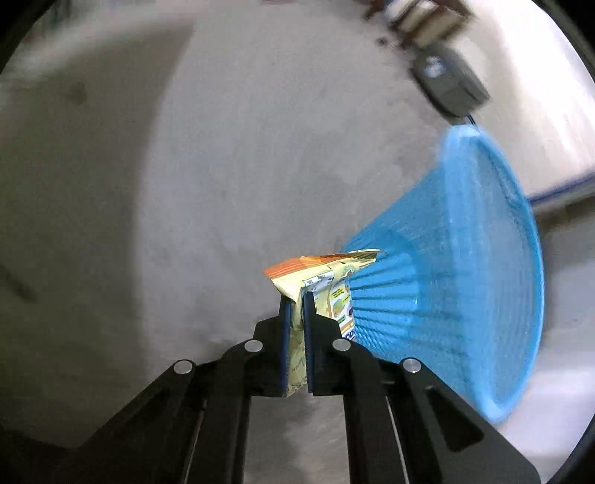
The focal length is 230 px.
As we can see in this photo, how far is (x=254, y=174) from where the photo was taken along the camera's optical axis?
0.21 m

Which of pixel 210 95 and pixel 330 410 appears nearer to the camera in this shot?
pixel 210 95

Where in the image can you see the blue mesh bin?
[465, 261]

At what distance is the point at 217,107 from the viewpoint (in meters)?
0.20

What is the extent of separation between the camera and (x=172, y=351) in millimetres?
180

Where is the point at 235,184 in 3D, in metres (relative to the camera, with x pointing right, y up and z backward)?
(-0.054, 0.058, -0.204)

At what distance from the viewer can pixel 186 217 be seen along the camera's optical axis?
19.1cm

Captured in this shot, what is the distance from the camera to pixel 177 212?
0.19 meters

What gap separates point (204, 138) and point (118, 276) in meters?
0.16

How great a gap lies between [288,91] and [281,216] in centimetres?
14.9

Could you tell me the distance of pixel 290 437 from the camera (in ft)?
0.69

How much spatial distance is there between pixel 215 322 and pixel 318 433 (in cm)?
20.2

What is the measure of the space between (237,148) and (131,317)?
193 millimetres

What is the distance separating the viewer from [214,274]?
199 mm

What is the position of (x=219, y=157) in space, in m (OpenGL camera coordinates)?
(-0.072, 0.085, -0.199)

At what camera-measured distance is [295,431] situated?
8.49 inches
